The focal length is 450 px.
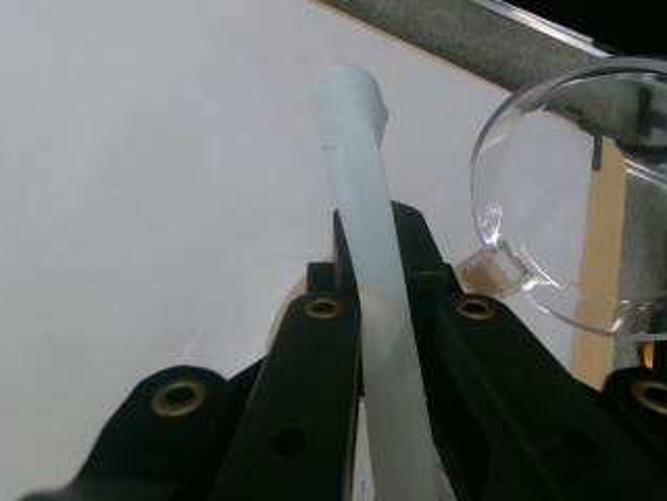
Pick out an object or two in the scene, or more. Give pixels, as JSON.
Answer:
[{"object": "translucent white tube", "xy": [361, 197]}, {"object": "clear round plastic mask cup", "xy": [632, 197]}]

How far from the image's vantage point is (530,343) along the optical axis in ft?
0.232

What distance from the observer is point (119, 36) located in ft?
0.912

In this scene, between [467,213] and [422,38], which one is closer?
[467,213]

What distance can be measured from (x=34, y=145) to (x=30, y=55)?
0.196 feet

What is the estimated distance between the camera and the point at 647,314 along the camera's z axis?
0.129m

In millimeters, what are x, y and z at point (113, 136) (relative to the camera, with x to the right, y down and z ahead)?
(-123, -64, 255)

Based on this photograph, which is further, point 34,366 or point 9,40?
point 9,40

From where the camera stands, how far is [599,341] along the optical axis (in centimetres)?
28.2

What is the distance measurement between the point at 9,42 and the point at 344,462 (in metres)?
0.316

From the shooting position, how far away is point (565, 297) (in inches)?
5.70

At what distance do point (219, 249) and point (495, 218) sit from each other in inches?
5.92

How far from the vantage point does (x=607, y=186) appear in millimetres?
338

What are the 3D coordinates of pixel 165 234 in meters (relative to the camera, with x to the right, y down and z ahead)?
(-0.089, -0.008, 0.242)

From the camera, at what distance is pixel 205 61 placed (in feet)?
0.936

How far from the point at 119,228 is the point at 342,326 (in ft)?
0.652

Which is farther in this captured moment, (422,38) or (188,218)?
(422,38)

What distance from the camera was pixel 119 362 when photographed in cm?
21.6
